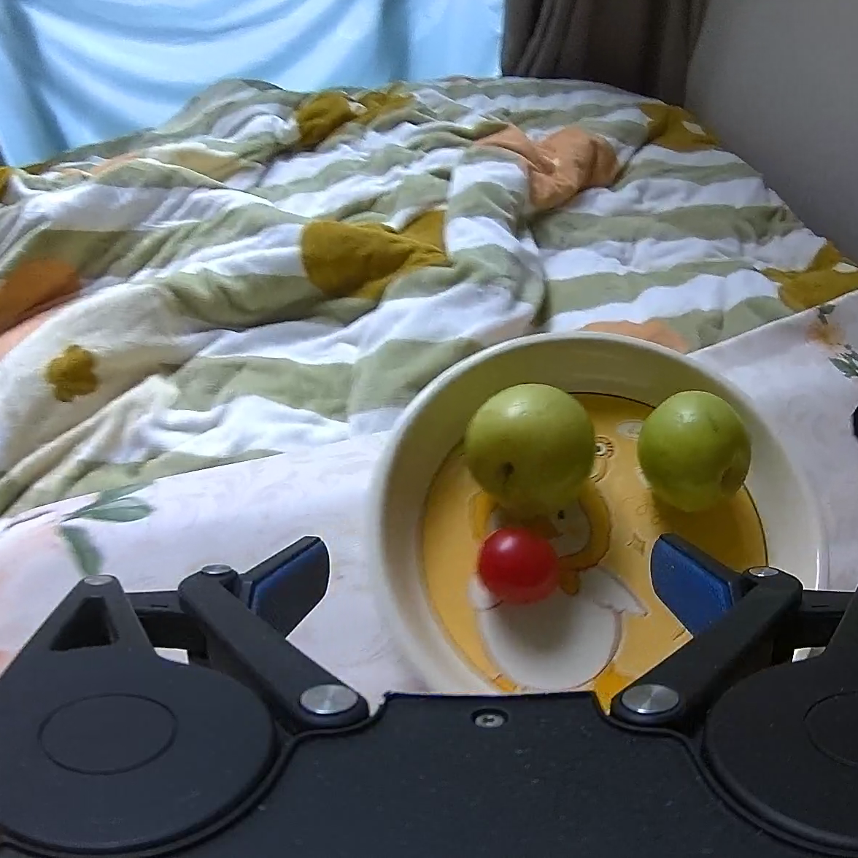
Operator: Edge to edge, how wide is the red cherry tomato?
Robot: ~33mm.
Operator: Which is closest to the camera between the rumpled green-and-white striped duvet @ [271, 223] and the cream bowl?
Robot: The cream bowl.
